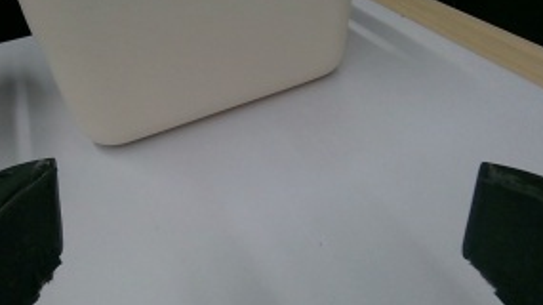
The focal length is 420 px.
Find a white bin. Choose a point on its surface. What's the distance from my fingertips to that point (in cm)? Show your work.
Where the fingertips would meet: at (253, 165), depth ≈ 11.2 cm
White bin: at (185, 4), depth ≈ 27.3 cm
Ahead = object depth - fingertip depth = 27.3 - 11.2 = 16.1 cm
Right of the fingertips ≈ -3.2 cm
Down from the fingertips ≈ -9.6 cm
Straight-line distance = √(ahead² + right² + down²) = √(16.1² + (-3.2)² + (-9.6)²) = 19.0 cm
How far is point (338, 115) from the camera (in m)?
0.336
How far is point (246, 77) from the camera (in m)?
0.333
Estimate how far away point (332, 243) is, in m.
0.248
